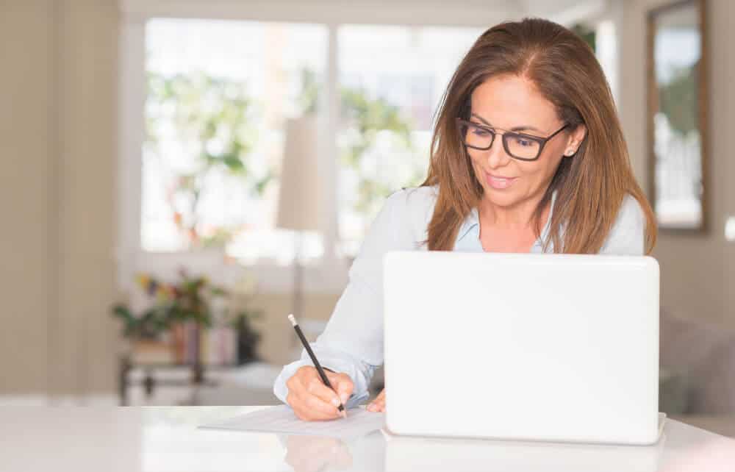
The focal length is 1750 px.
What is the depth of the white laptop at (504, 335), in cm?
220.7
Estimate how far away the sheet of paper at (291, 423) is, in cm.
237.0
